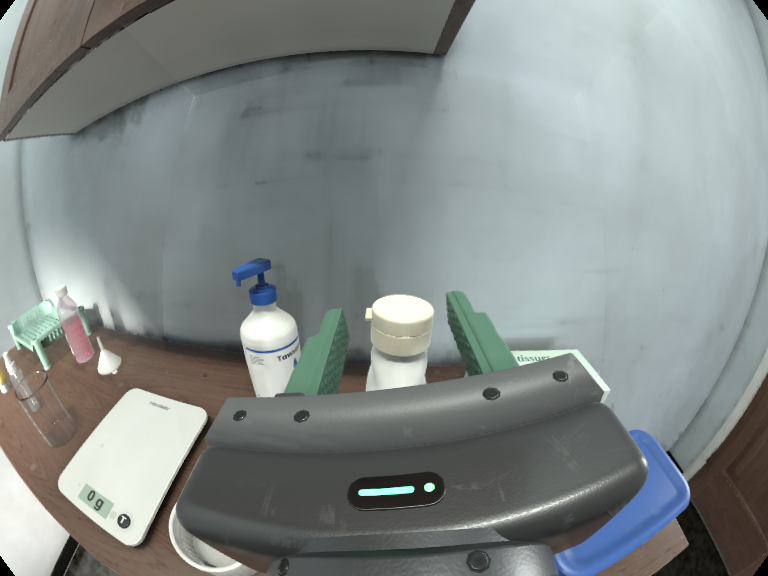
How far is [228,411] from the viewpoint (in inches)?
2.83

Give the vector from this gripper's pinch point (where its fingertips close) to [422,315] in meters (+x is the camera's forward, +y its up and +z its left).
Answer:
(0.004, -0.001, -0.016)

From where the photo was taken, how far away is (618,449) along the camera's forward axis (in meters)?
0.037

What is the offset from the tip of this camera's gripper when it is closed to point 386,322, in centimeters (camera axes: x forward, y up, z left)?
(0.0, -0.4, 0.6)

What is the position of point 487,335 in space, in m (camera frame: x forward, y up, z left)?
(0.110, -0.020, -0.043)

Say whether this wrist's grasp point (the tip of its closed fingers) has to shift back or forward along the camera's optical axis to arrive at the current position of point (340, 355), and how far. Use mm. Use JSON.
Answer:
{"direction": "back", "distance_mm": 26}

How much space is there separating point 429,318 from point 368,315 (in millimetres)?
38

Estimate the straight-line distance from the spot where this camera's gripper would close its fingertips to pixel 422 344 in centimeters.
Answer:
2.6

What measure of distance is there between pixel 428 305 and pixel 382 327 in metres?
0.035

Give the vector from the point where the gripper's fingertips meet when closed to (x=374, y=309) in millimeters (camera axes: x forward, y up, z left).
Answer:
(9, 3, 13)

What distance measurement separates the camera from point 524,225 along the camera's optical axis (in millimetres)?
381

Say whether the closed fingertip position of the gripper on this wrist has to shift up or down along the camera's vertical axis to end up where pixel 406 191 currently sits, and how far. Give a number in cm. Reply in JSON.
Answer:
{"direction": "up", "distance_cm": 14.7}

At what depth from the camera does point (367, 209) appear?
37.7 centimetres

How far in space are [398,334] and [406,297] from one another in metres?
0.035

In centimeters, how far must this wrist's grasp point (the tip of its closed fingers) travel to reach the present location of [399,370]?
3.7

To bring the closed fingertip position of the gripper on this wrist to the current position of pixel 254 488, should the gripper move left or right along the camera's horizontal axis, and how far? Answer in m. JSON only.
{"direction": "left", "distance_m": 0.036}

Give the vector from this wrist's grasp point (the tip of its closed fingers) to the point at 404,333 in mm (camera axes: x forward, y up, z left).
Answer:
(-1, -11, -5)

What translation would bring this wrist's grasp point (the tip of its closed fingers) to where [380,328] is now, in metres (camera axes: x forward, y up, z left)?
(0.004, -0.008, 0.009)

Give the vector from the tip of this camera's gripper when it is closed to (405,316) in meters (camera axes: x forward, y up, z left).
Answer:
(0.002, -0.001, -0.005)

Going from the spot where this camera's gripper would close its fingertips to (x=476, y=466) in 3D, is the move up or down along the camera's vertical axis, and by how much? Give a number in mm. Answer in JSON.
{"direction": "down", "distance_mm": 20}
